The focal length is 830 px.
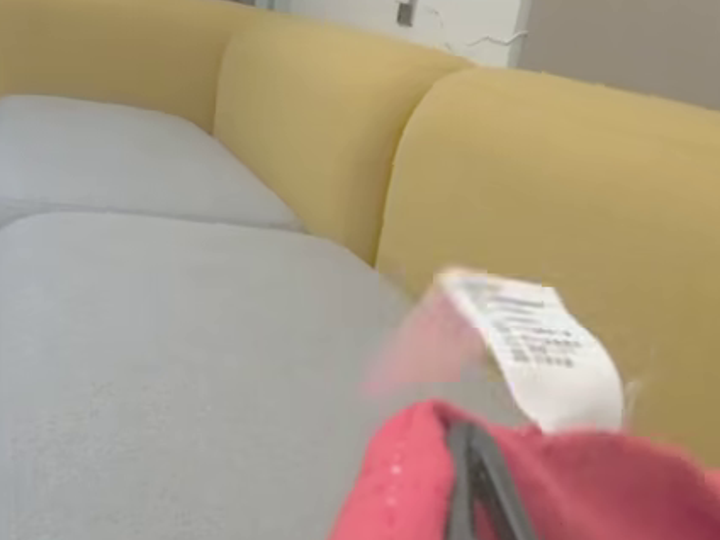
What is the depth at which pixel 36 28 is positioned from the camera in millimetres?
2396

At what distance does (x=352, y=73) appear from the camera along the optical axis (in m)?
1.616

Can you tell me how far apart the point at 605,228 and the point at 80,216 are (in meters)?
0.727

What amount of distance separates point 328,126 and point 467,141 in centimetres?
49.3

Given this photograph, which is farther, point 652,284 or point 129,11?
point 129,11

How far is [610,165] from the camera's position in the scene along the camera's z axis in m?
0.937

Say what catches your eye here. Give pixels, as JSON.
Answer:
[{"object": "white care label", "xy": [537, 350]}]

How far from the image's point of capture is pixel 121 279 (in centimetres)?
99.0

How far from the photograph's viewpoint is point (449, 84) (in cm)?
137.3

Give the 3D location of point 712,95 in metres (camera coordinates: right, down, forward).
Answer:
(0.499, -0.247, 1.178)

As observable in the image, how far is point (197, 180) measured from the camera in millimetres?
1647

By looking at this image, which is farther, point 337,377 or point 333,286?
point 333,286

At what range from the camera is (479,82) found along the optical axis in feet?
4.274

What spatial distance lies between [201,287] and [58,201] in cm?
46.5

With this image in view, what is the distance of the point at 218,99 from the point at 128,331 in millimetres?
1733

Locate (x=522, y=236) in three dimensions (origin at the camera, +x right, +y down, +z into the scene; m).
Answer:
(0.207, -0.042, 1.060)

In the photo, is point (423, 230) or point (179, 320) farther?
point (423, 230)

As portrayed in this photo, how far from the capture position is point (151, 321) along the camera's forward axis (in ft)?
2.882
